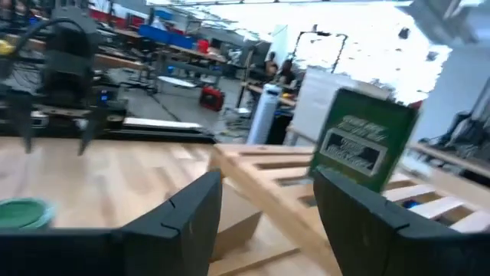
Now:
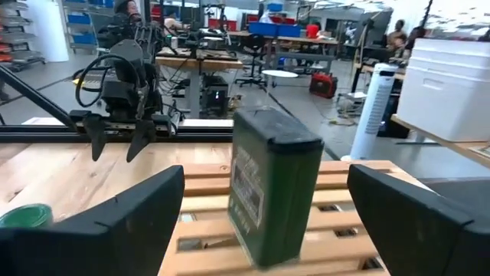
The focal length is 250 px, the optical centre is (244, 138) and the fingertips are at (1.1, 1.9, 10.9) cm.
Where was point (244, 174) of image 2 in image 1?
[351, 138]
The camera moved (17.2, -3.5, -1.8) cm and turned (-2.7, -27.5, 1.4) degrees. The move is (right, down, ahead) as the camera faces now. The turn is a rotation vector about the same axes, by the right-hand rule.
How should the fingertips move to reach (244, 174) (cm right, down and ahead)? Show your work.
Same point in image 1: (351, 138)
Lens distortion: small
Without the rotation = (351, 138) rotated by (2.7, 27.5, -1.4) degrees = (549, 118)
Shift in x = 549 − 244 = 305 px
Pixels from centre = 549 − 244 = 305 px
Depth = (focal length × move right − pixels from centre × move ahead) ÷ shift = (250 × 17.2 − 305 × (-1.8)) ÷ 305 = (4300 − (-549)) ÷ 305 = 4849 ÷ 305 = 15.9 cm
Right of the camera = (x − centre x) × depth ÷ focal length = (244 − 244) × 15.9 ÷ 250 = 0.0 cm
Down from the camera = (y − centre y) × depth ÷ focal length = (174 − 138) × 15.9 ÷ 250 = 2.3 cm
From the fingertips = (right, down, depth) − fingertips = (0.0, 2.3, 15.9) − (1.1, 1.9, 10.9) = (-1.1, 0.4, 5.0) cm
Would closing now pinch that exact spot? no
